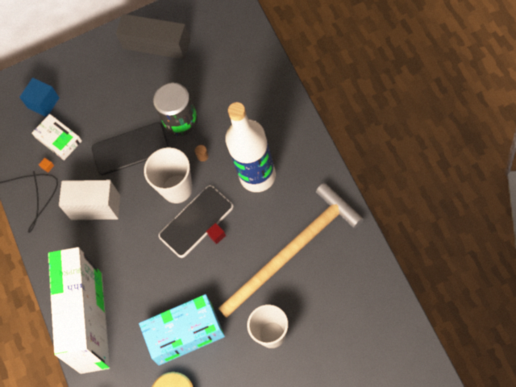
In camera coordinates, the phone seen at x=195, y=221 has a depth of 2.08 meters.
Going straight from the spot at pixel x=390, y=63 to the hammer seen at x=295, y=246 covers 1.09 meters.
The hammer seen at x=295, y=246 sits 2.01 meters from the camera.
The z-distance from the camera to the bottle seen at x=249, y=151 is 1.92 meters.
